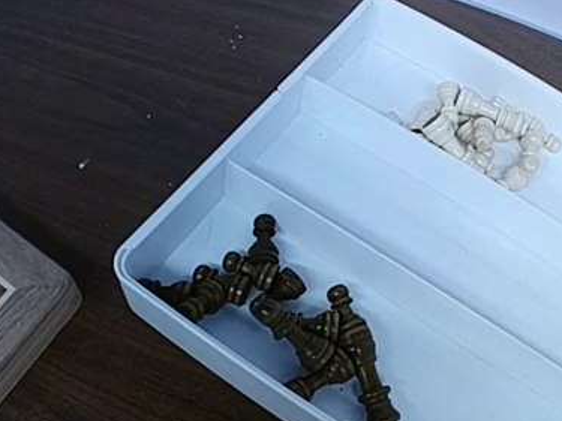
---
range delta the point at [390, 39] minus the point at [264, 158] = 6 cm
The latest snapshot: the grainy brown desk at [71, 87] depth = 31 cm
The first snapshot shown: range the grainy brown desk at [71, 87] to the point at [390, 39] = 23 cm
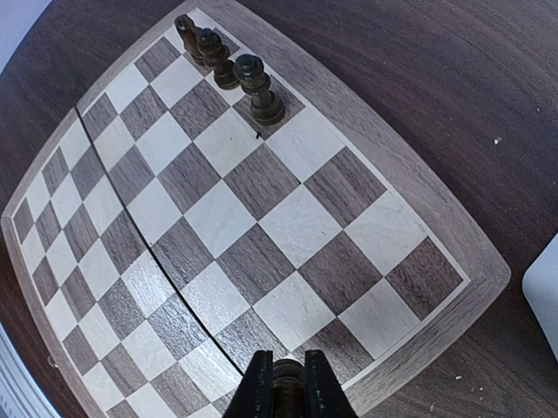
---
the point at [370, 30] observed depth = 18 cm
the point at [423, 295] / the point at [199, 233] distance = 12 cm
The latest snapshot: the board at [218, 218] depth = 15 cm
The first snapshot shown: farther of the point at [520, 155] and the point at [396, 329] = the point at [520, 155]
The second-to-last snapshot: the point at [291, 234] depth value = 26 cm
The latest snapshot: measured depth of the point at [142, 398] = 15 cm
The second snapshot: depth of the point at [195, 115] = 16 cm
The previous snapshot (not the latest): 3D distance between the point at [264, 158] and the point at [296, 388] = 14 cm
